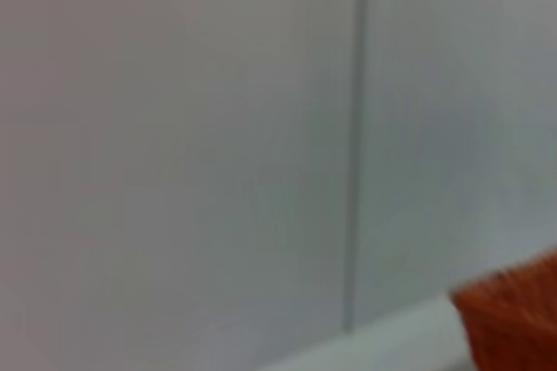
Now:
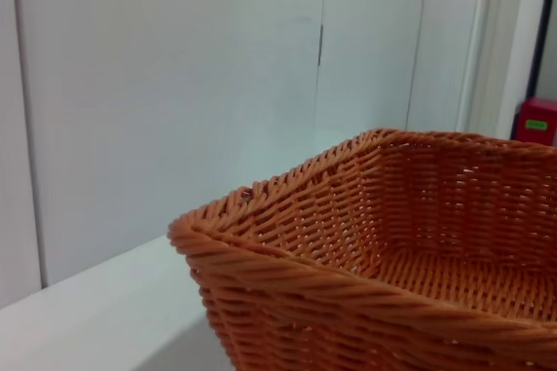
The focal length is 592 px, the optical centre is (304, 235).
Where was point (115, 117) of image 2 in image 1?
[399, 217]
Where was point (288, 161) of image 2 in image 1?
[528, 244]
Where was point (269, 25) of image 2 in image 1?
[513, 139]
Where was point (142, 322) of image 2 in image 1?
[415, 361]
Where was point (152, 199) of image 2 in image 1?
[418, 274]
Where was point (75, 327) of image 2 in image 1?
[371, 359]
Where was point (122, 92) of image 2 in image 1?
[404, 201]
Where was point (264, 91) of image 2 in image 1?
[507, 189]
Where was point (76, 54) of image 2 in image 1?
[379, 179]
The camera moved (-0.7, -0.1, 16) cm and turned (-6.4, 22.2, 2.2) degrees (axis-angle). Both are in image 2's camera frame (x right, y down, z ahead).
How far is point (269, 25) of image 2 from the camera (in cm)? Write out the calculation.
Same point in image 1: (513, 139)
Lens distortion: small
With the camera's turn undone = (513, 139) rotated by (6.4, -22.2, -2.2) degrees = (272, 73)
Parallax in y = 73 - 25 = 48 px
Pixels from centre = 73 - 235 = -162 px
Depth = (focal length * move down - pixels from centre * move ahead) / parallax = (592 * (-0.1) - (-162) * 16) / 48 = (-59.2 - (-2592)) / 48 = 2532.8 / 48 = 52.8 cm
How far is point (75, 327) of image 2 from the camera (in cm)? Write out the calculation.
Same point in image 1: (371, 359)
Lens distortion: small
With the camera's turn undone = (371, 359) rotated by (6.4, -22.2, -2.2) degrees = (141, 295)
Parallax in x = 141 - 75 = 66 px
Pixels from centre = 141 - 304 = -163 px
Depth = (focal length * move right - pixels from centre * move ahead) / parallax = (592 * (-0.7) - (-163) * 16) / 66 = (-414.4 - (-2608)) / 66 = 2193.6 / 66 = 33.2 cm
